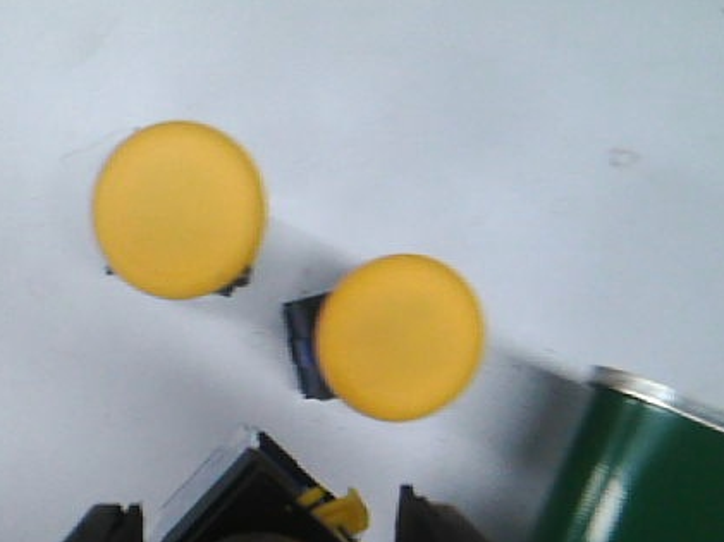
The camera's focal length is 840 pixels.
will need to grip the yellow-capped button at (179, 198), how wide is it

3.6cm

